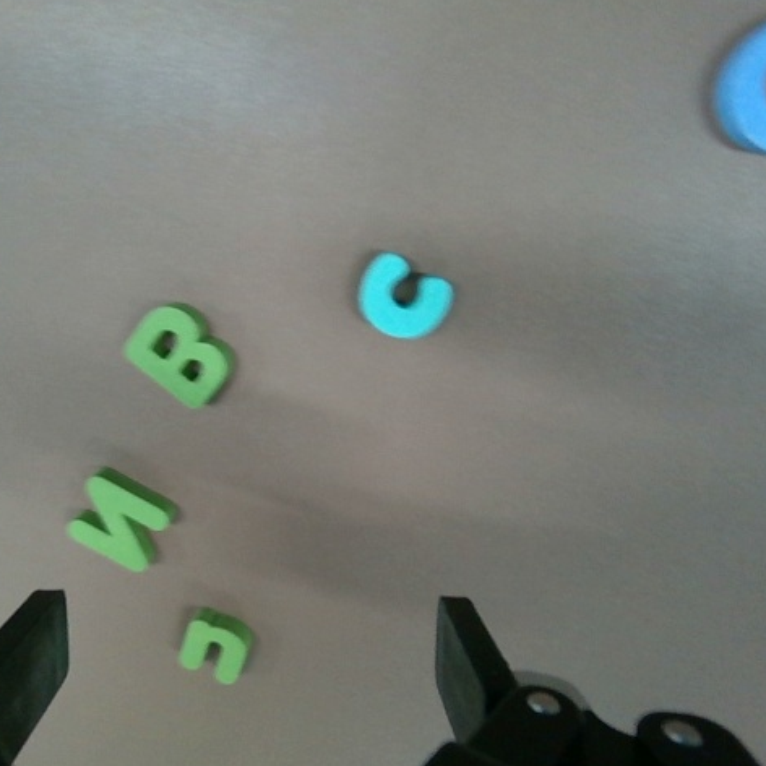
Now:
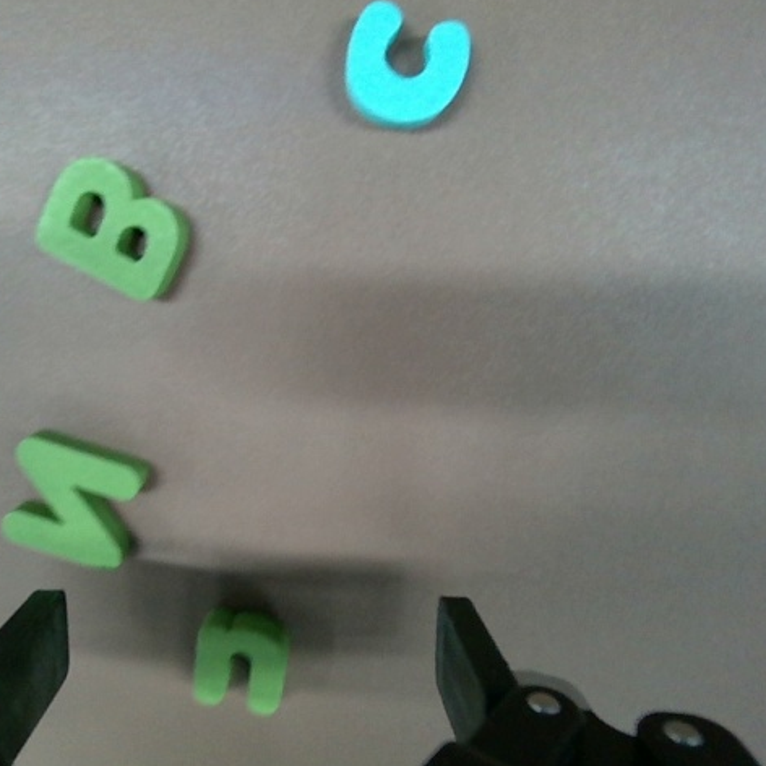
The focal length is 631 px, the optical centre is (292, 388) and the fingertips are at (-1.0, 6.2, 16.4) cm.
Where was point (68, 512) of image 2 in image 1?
[116, 529]
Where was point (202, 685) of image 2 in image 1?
[185, 656]
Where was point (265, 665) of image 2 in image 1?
[231, 653]
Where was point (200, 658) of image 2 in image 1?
[188, 638]
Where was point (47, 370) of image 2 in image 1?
[116, 436]
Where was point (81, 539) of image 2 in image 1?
[122, 548]
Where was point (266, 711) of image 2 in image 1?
[227, 681]
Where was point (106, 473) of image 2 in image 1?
[146, 509]
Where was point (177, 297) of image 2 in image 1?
[216, 407]
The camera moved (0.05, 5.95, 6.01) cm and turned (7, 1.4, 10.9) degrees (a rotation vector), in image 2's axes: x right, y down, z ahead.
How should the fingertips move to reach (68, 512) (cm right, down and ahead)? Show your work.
In image 1: (116, 529)
Lens distortion: small
Without the rotation = (116, 529) rotated by (-7, -1.4, -10.9) degrees = (131, 648)
Disparity in y = 648 - 512 = 136 px
Pixels from centre = 648 - 388 = 260 px
Depth = (focal length * move down - pixels from centre * move ahead) / disparity = (631 * 5.95 - 260 * 6.01) / 136 = (3754.45 - 1562.6) / 136 = 2191.85 / 136 = 16.1 cm
Right of the camera = (x - centre x) * depth / focal length = (68 - 292) * 16.1 / 631 = -5.7 cm
Down from the camera = (y - centre y) * depth / focal length = (512 - 388) * 16.1 / 631 = 3.2 cm
From the fingertips = (right, down, depth) - fingertips = (-5.7, 3.2, 16.1) - (-1.0, 6.2, 16.4) = (-4.7, -3.0, -0.3) cm
Would closing now pinch that exact spot? no
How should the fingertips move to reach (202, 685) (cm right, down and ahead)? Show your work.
In image 1: (185, 656)
Lens distortion: small
Without the rotation = (185, 656) rotated by (-7, -1.4, -10.9) degrees = (226, 772)
Disparity in y = 772 - 685 = 87 px
Pixels from centre = 772 - 388 = 384 px
Depth = (focal length * move down - pixels from centre * move ahead) / disparity = (631 * 5.95 - 384 * 6.01) / 87 = (3754.45 - 2307.84) / 87 = 1446.61 / 87 = 16.6 cm
Right of the camera = (x - centre x) * depth / focal length = (202 - 292) * 16.6 / 631 = -2.4 cm
Down from the camera = (y - centre y) * depth / focal length = (685 - 388) * 16.6 / 631 = 7.8 cm
From the fingertips = (right, down, depth) - fingertips = (-2.4, 7.8, 16.6) - (-1.0, 6.2, 16.4) = (-1.4, 1.6, 0.2) cm
Would closing now pinch that exact spot? maybe
